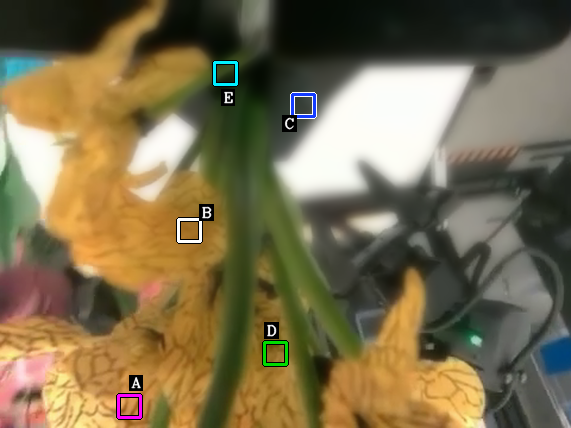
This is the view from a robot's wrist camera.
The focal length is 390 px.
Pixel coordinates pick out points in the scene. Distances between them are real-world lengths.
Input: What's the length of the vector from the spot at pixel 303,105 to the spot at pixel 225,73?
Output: Straight line: 17 mm.
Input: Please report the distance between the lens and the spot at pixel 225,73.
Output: 73 mm from the camera.
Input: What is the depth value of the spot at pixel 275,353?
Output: 71 mm.
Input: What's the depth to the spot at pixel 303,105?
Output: 71 mm from the camera.
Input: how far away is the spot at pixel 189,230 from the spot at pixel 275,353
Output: Roughly 27 mm.
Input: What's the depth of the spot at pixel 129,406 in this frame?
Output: It's about 69 mm away.
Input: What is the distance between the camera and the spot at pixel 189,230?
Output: Roughly 69 mm from the viewpoint.
